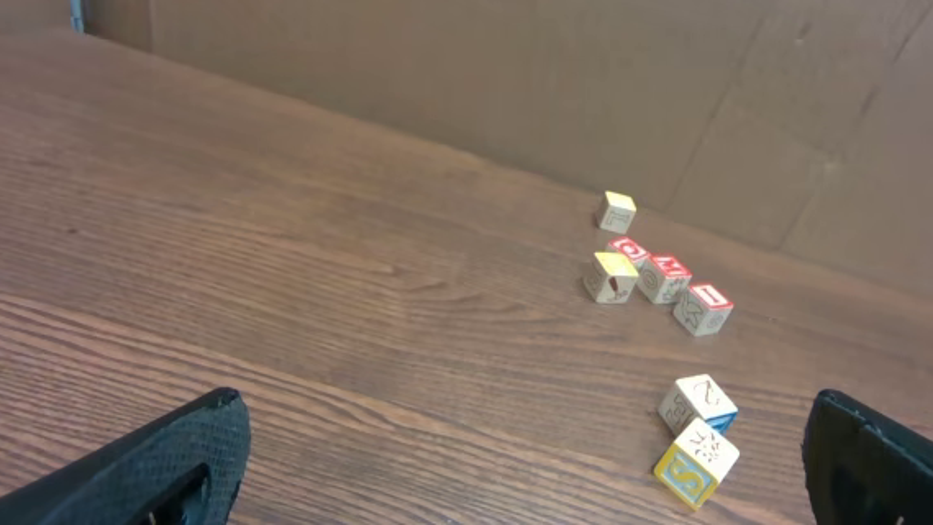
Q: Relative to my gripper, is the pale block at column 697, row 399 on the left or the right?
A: Right, judging by the image.
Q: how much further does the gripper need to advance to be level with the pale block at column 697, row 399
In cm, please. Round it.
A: Around 18 centimetres forward.
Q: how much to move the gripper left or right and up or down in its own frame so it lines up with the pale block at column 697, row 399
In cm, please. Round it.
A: The gripper should go 11 centimetres right and 16 centimetres down.
